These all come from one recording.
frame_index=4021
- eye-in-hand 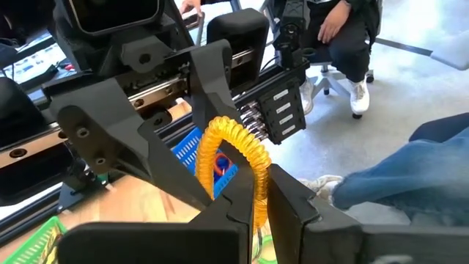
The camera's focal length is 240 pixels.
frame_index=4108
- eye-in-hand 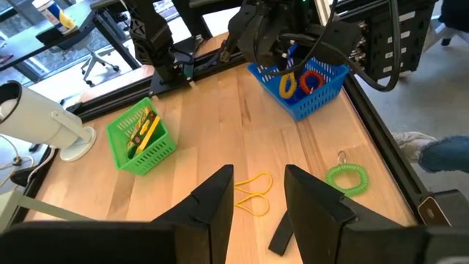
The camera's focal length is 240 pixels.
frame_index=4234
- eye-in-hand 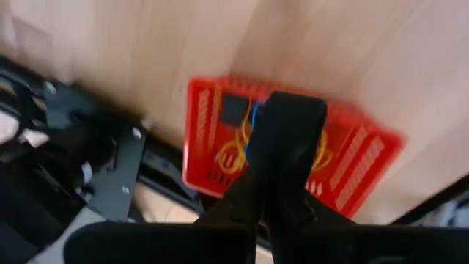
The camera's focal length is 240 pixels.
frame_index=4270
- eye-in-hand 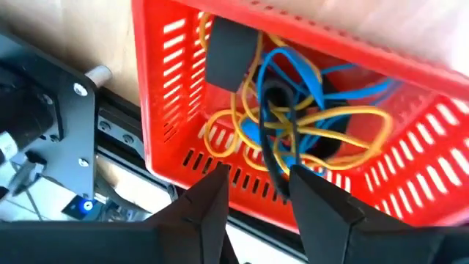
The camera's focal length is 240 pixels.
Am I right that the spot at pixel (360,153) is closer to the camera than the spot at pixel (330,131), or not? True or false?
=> False.
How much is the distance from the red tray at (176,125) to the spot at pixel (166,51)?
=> Around 2.2 in.
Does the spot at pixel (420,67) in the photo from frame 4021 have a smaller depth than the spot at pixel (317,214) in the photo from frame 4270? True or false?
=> False.
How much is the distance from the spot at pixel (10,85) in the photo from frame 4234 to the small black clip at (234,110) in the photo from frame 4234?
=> Around 11.1 in.
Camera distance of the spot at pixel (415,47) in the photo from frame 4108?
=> Around 21.6 in.
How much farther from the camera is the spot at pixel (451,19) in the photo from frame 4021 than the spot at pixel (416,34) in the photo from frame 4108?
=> 55.4 in.
